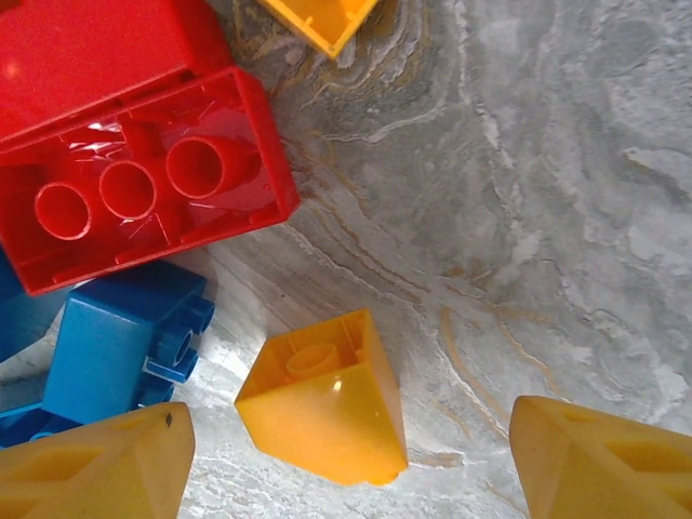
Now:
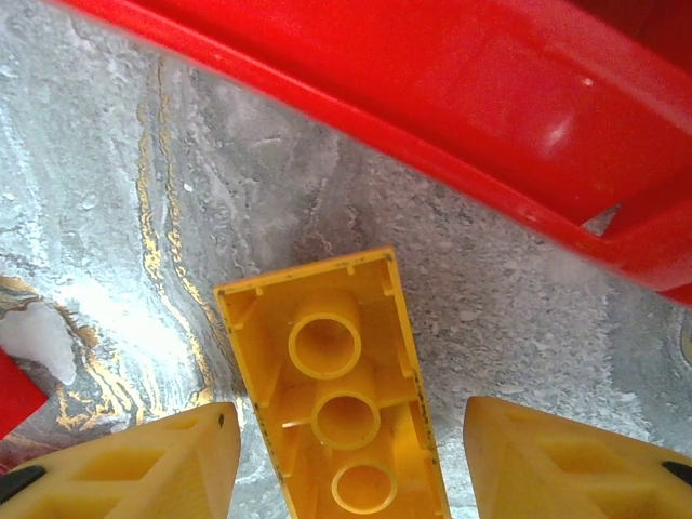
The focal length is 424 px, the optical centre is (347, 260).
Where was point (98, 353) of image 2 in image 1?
out of view
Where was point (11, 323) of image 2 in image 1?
out of view
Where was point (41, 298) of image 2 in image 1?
out of view
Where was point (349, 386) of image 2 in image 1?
moved
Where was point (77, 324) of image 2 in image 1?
out of view
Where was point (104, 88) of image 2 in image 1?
out of view
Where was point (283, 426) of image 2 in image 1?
moved
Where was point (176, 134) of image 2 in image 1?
out of view
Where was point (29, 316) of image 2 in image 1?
out of view
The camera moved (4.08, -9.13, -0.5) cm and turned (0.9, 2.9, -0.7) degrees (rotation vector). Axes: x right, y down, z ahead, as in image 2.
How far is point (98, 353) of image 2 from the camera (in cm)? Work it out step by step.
In image 1: out of view, so can't triangulate
Depth ~ 10.1 cm
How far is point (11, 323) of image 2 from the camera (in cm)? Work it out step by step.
In image 1: out of view, so can't triangulate
Depth ~ 9.9 cm
